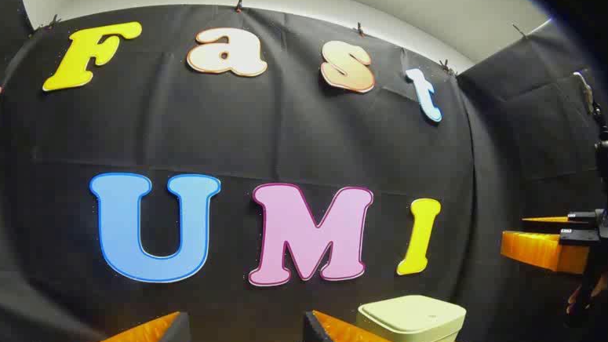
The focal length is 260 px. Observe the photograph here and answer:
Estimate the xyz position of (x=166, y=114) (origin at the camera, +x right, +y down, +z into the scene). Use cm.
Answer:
(-34.8, -18.3, 57.7)

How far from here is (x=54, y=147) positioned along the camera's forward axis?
428 millimetres

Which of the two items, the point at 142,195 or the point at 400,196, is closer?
the point at 142,195

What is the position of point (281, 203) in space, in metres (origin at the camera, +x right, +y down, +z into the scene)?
(-0.059, 0.096, 0.650)

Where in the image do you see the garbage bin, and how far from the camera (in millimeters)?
(412, 321), 377 millimeters

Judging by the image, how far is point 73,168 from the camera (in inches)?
17.54

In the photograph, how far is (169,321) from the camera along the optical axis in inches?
4.03

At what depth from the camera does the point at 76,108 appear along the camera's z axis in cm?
47.0

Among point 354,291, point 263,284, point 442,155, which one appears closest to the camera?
point 263,284

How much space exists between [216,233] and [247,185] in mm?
161

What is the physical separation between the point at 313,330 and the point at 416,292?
92.0 centimetres

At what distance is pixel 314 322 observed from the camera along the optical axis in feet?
0.395

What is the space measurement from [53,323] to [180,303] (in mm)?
456

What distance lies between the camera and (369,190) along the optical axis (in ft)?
2.471

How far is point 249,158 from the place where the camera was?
640mm

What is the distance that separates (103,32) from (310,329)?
3.277ft

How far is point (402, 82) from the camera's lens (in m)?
0.886

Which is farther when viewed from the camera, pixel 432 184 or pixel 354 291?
pixel 432 184
